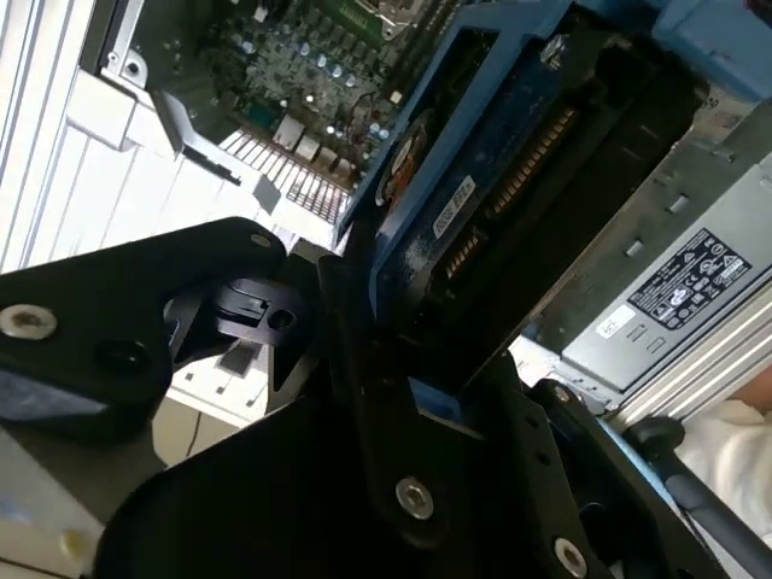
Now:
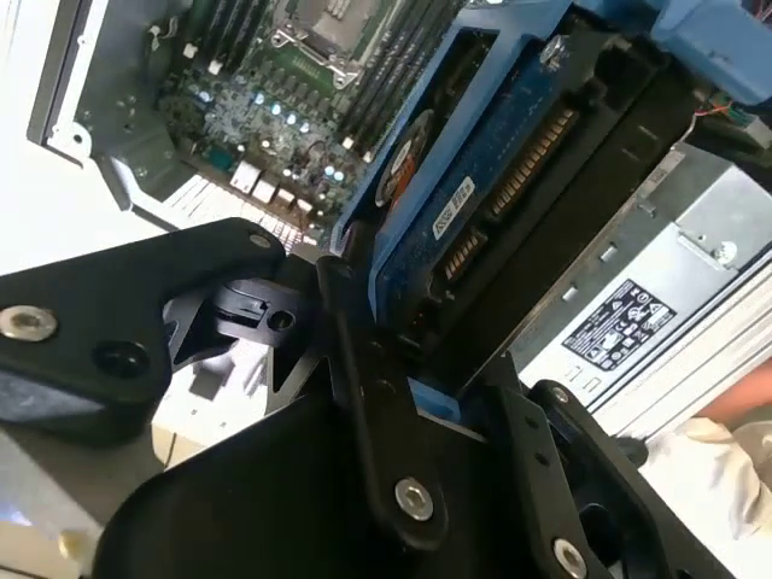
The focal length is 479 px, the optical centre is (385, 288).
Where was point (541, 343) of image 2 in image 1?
[603, 300]
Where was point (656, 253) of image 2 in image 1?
[735, 200]
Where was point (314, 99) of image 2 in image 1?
[360, 51]
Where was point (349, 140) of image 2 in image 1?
[397, 94]
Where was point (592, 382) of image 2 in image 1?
[656, 343]
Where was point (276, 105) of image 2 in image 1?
[322, 57]
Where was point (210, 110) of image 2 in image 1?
[252, 63]
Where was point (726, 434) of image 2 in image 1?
[758, 418]
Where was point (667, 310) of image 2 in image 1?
[742, 263]
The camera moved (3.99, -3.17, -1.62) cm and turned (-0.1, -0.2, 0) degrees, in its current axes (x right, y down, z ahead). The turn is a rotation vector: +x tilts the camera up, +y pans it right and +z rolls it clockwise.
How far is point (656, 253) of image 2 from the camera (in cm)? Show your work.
Match in image 1: (735, 200)
Lens distortion: small
With the camera's turn undone = (735, 200) rotated by (0.1, 0.2, 0) degrees = (738, 199)
Parallax in x = 738 - 656 = 82 px
Pixels from centre = 738 - 385 = 353 px
Depth = (focal length × move right - pixels from centre × move ahead) / parallax = (479 × 3.99 - 353 × (-1.62)) / 82 = (1911.21 - (-571.86)) / 82 = 2483.07 / 82 = 30.3 cm
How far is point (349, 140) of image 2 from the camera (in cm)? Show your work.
Match in image 1: (397, 94)
Lens distortion: small
With the camera's turn undone = (397, 94) rotated by (0.1, 0.2, 0) degrees = (399, 93)
Parallax in x = 399 - 349 = 50 px
Pixels from centre = 399 - 385 = 14 px
Depth = (focal length × move right - pixels from centre × move ahead) / parallax = (479 × 3.99 - 14 × (-1.62)) / 50 = (1911.21 - (-22.68)) / 50 = 1933.89 / 50 = 38.7 cm
